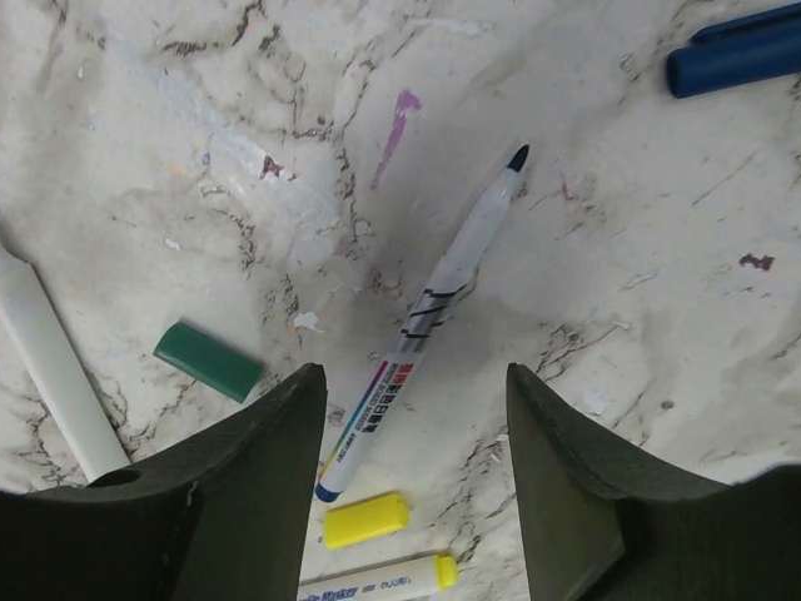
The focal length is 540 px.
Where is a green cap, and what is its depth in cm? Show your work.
Position in the image: (199, 356)
Edges: (162, 336), (253, 385)
Apparent size = √((253 - 162)² + (385 - 336)²) = 103 px
Actual size ≈ 3.0 cm
Depth = focal length × actual size / apparent size = 540 × 3.0 / 103 = 15.7 cm
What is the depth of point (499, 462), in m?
0.19
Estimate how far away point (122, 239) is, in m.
0.15
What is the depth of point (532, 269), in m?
0.16
